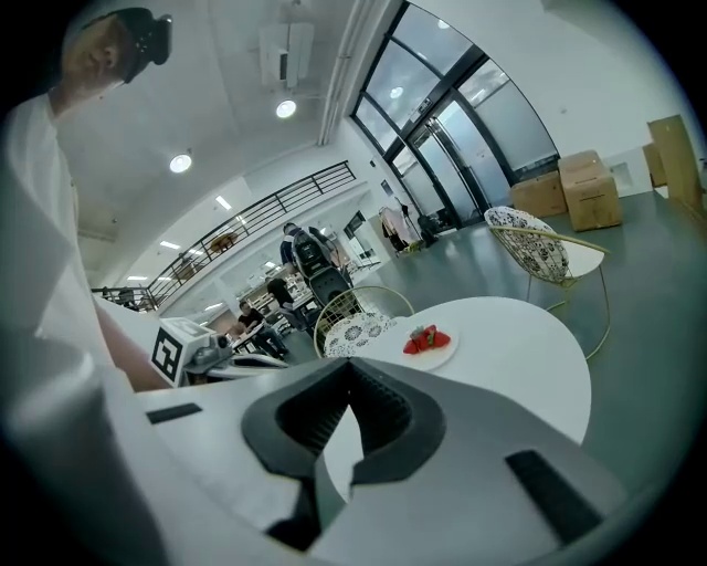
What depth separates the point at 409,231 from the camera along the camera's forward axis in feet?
13.981

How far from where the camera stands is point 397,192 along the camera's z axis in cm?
412.4

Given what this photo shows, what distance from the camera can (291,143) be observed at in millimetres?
4207

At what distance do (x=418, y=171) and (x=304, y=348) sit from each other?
4669 mm

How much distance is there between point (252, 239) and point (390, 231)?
3.901 metres

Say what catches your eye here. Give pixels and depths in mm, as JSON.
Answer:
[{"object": "plate", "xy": [431, 347], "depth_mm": 325}]

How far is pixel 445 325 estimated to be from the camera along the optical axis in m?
0.366

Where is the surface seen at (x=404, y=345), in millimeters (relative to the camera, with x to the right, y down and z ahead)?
(132, 168, 398)

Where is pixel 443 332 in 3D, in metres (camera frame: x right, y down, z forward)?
(0.204, 0.119, 0.341)

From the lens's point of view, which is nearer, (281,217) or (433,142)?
(433,142)

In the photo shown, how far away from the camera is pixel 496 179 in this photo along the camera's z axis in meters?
2.220

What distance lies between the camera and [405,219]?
4.116 meters

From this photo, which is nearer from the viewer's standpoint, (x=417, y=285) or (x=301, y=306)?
(x=301, y=306)

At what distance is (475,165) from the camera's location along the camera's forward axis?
2.385m

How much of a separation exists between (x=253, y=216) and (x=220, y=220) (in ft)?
3.518

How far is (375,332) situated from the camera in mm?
874

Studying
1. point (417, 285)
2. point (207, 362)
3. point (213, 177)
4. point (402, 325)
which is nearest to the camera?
point (207, 362)

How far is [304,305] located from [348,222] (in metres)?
4.427
